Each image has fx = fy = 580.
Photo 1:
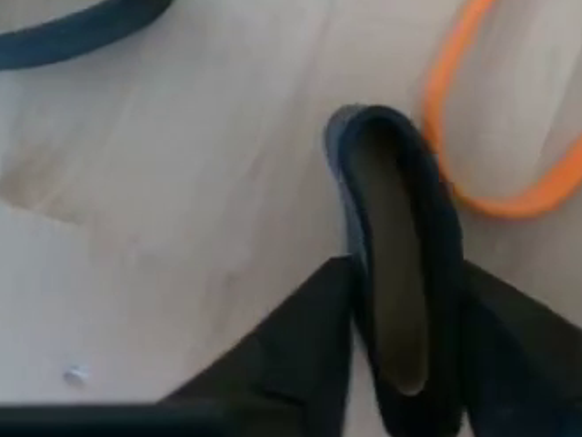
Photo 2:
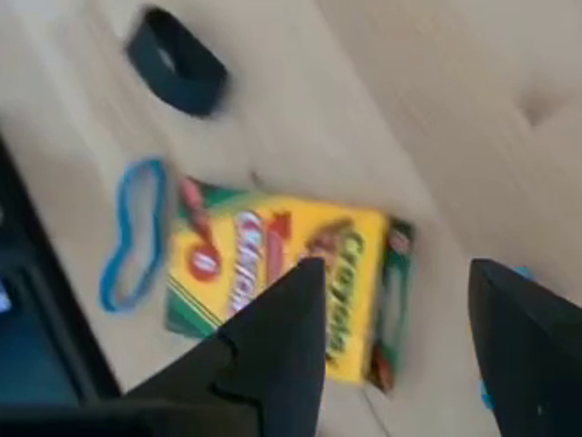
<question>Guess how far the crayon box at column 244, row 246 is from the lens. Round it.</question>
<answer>10 in</answer>
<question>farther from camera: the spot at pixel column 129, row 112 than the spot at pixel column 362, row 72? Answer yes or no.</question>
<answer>Yes</answer>
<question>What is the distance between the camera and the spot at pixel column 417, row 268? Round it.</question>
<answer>9 in</answer>
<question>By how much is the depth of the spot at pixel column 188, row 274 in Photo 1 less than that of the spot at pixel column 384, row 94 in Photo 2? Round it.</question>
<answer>5 in</answer>
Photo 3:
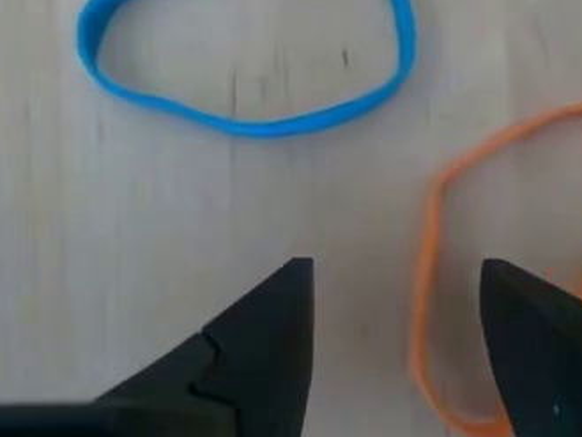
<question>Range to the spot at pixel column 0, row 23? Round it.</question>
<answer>5 in</answer>
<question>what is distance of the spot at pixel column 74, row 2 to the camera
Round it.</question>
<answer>5 in</answer>
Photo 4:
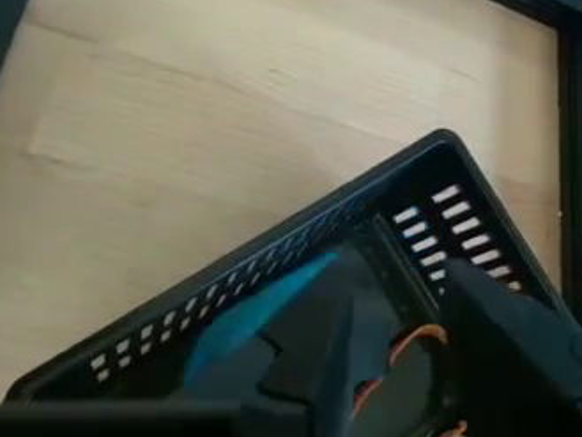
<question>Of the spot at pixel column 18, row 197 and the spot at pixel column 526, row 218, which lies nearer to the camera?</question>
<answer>The spot at pixel column 18, row 197</answer>
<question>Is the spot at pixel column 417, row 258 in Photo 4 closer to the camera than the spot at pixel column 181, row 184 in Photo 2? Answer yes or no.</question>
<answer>Yes</answer>
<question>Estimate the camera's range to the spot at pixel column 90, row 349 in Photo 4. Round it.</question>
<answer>6 in</answer>
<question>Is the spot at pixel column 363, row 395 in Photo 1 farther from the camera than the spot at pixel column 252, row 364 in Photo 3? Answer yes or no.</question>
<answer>Yes</answer>
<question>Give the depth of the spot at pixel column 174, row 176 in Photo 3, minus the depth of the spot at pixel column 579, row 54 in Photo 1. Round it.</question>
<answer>1 in</answer>
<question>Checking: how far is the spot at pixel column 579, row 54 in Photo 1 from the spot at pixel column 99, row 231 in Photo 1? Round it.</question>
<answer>4 in</answer>
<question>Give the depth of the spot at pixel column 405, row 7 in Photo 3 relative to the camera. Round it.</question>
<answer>4 in</answer>
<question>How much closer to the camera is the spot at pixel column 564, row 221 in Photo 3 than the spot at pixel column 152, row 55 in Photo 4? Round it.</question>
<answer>4 in</answer>
